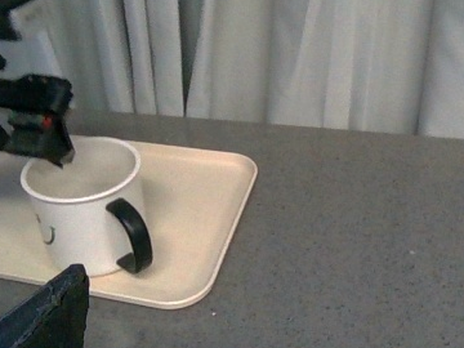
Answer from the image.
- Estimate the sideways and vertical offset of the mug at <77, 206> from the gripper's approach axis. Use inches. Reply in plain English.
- Shift 5.7 in left and 5.8 in down.
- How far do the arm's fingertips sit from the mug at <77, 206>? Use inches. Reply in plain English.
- The mug at <77, 206> is 12.5 in away.
